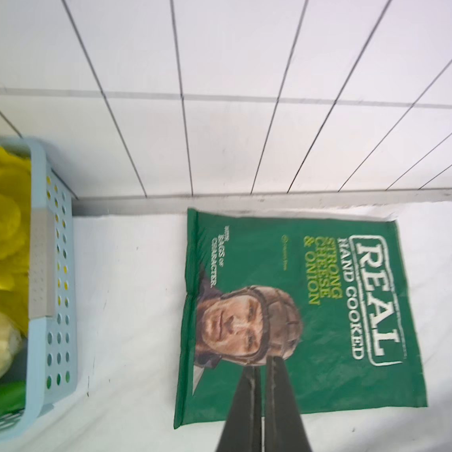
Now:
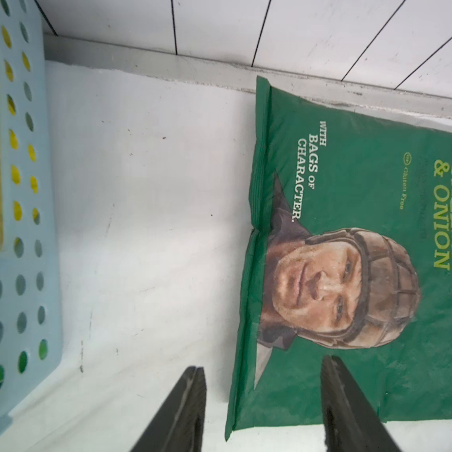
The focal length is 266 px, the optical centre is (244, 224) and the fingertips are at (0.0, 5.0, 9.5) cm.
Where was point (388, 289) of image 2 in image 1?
[281, 322]
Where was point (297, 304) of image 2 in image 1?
[220, 338]
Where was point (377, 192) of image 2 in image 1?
[266, 262]
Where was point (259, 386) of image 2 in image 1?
[195, 393]
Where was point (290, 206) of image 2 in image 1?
[209, 278]
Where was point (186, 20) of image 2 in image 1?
[147, 177]
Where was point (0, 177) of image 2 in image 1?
[54, 285]
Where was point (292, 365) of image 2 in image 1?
[218, 379]
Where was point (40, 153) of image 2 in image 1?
[69, 269]
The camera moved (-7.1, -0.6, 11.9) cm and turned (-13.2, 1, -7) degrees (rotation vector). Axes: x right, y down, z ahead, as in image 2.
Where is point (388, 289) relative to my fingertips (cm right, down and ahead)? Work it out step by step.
In image 1: (281, 322)
Lens distortion: small
Without the rotation = (281, 322) rotated by (13.2, -1, 7) degrees = (266, 260)
Disparity in x = 266 - 388 = -122 px
Pixels from centre = 266 - 244 = 22 px
Depth = (focal length × move right - pixels from centre × move ahead) / disparity = (266 × (-7.1) - 22 × 11.9) / (-122) = (-1888.6 - 261.8) / (-122) = -2150.4 / (-122) = 17.6 cm
Right of the camera ≈ 9.5 cm
Down from the camera ≈ 4.1 cm
From the fingertips = (right, down, depth) - fingertips = (9.5, 4.1, 17.6) - (0.0, 5.0, 9.5) = (9.5, -0.9, 8.1) cm
Between the fingers? no
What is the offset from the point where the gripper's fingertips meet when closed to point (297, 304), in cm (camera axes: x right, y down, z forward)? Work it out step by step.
In image 1: (220, 338)
Lens distortion: small
Without the rotation = (220, 338) rotated by (13.2, -1, 7) degrees = (208, 267)
Disparity in x = 208 - 297 = -89 px
Pixels from centre = 208 - 244 = -36 px
Depth = (focal length × move right - pixels from centre × move ahead) / disparity = (266 × (-7.1) - (-36) × 11.9) / (-89) = (-1888.6 - (-428.4)) / (-89) = -1460.2 / (-89) = 16.4 cm
Right of the camera ≈ 3.3 cm
Down from the camera ≈ 4.7 cm
From the fingertips = (right, down, depth) - fingertips = (3.3, 4.7, 16.4) - (0.0, 5.0, 9.5) = (3.3, -0.3, 6.9) cm
Between the fingers? no
